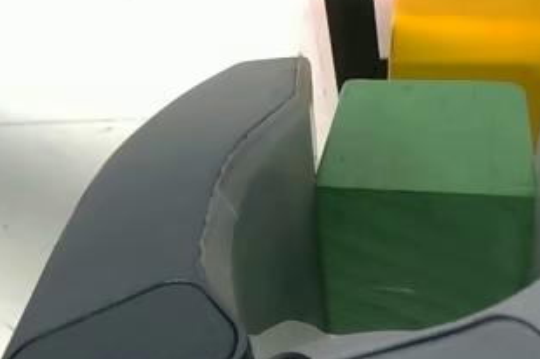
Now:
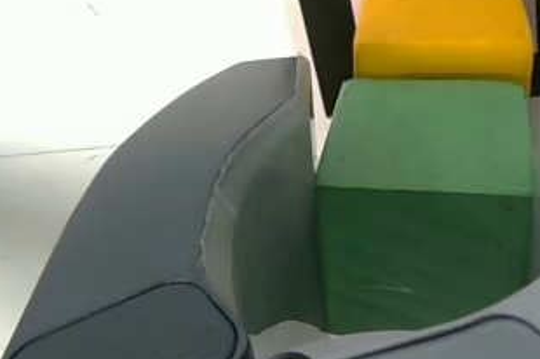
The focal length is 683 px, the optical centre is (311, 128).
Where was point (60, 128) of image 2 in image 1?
[75, 98]
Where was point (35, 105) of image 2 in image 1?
[53, 74]
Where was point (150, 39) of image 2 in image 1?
[173, 14]
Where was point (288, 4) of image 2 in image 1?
out of view
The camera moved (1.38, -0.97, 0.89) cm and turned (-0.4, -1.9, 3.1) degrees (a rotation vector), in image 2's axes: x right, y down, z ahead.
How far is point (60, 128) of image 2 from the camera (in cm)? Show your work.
Same point in image 1: (75, 98)
Lens distortion: small
Corrected for the turn = (75, 98) rotated by (0.4, 1.9, -3.1) degrees = (99, 106)
Disparity in x = 99 - 60 = 39 px
Pixels from centre = 99 - 311 = -212 px
Depth = (focal length * move right - pixels from centre * move ahead) / disparity = (683 * 1.38 - (-212) * 0.89) / 39 = (942.54 - (-188.68)) / 39 = 1131.22 / 39 = 29.0 cm
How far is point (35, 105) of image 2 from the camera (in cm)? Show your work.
Same point in image 1: (53, 74)
Lens distortion: small
Corrected for the turn = (53, 74) rotated by (0.4, 1.9, -3.1) degrees = (76, 83)
Disparity in x = 76 - 35 = 41 px
Pixels from centre = 76 - 311 = -235 px
Depth = (focal length * move right - pixels from centre * move ahead) / disparity = (683 * 1.38 - (-235) * 0.89) / 41 = (942.54 - (-209.15)) / 41 = 1151.69 / 41 = 28.1 cm
